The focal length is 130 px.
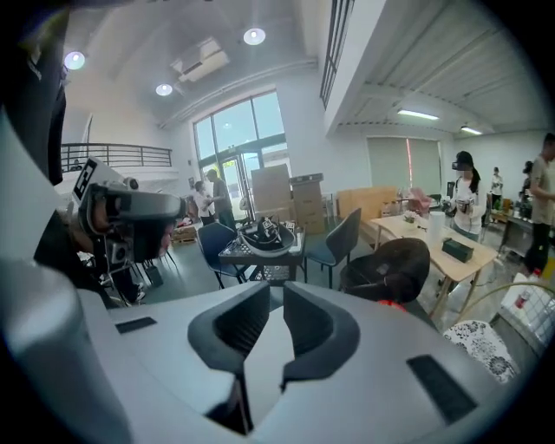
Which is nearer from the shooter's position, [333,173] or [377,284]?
[377,284]

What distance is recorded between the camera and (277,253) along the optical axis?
67.8 centimetres

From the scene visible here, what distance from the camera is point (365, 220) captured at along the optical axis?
3.198m

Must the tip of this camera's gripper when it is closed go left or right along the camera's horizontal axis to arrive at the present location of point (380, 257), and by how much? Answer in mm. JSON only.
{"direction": "right", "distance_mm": 707}

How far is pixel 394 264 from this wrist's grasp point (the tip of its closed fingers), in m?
0.879

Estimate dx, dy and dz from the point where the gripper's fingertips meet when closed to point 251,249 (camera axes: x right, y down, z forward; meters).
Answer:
(-0.158, 0.133, 0.647)

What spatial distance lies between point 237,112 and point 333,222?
15.294 ft

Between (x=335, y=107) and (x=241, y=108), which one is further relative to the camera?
(x=241, y=108)

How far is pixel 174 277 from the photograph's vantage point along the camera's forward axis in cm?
170.9

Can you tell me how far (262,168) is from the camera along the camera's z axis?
8.296ft

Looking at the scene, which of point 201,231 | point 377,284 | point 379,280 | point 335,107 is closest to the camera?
point 377,284

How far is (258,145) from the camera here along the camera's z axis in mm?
3846

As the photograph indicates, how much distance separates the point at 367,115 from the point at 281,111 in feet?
7.767

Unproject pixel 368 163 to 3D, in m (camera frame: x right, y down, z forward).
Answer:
(2.566, -1.572, 3.152)

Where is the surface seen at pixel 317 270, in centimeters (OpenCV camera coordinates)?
(48.6, 64.9, 152.2)

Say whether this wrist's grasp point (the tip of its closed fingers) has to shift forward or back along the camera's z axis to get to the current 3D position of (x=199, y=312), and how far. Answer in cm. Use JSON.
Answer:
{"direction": "back", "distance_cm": 6.0}

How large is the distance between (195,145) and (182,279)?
467.8 centimetres

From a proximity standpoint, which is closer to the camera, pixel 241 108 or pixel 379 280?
pixel 379 280

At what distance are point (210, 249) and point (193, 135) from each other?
16.512 feet

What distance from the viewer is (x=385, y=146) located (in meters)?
2.904

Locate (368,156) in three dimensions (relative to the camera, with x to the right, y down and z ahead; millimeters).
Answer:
(2562, -1769, 3101)

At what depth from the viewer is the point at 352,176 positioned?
10.956 ft

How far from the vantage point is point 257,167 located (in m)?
4.078

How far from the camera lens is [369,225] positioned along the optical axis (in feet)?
9.017

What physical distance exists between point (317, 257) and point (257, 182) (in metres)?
1.986

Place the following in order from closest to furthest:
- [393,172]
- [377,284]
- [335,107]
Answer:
[377,284]
[335,107]
[393,172]

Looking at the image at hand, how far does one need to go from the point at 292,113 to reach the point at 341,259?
4061mm
